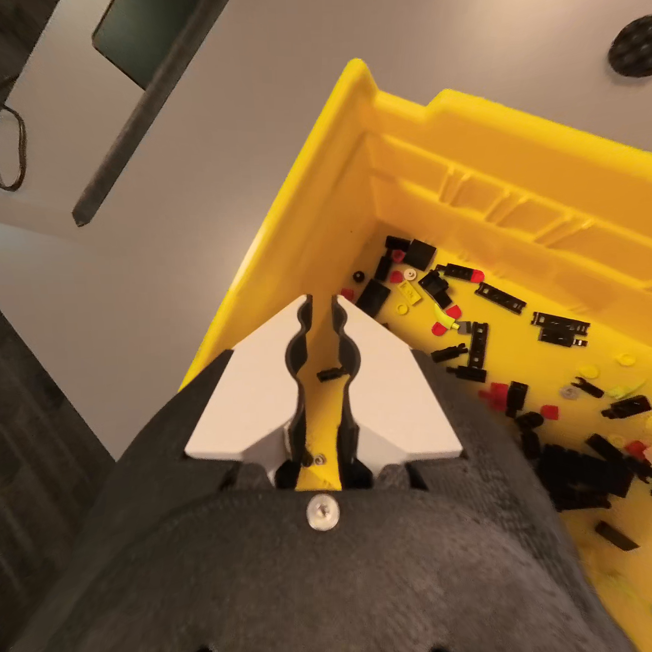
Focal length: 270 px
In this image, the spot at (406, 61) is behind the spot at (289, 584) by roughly 0.149m.
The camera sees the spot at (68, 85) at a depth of 0.268m.
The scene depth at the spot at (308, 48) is 0.209m.
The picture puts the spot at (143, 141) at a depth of 0.247m.
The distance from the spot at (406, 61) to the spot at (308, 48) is 0.077m.
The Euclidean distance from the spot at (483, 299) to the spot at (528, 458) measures 0.100m.
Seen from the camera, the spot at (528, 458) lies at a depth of 0.164m.
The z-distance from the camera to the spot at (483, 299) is 0.176m.
